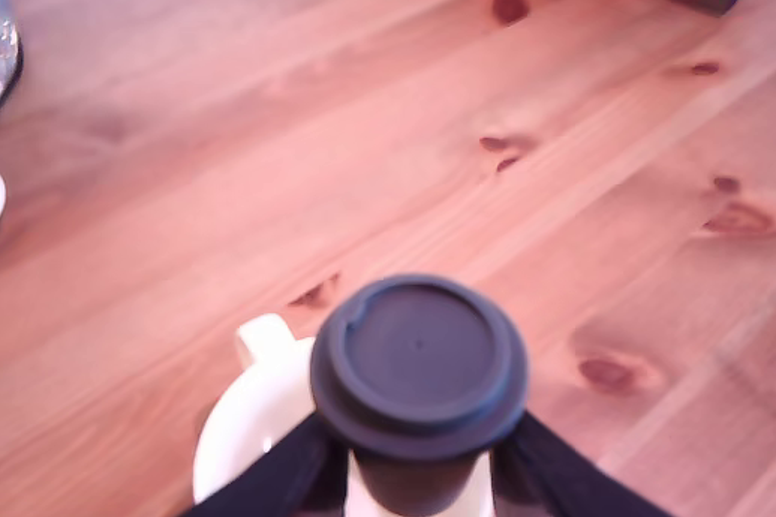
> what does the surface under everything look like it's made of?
knotty wood, probably pine
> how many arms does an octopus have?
eight
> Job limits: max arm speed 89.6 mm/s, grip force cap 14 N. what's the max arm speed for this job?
89.6 mm/s
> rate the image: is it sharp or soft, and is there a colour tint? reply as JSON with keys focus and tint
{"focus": "soft", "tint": "pinkish"}
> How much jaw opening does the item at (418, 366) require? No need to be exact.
Close to 35 millimeters.
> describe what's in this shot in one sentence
A dark round-topped object is held between two black gripper fingers above a white cup with a handle, on a knotty wooden table.
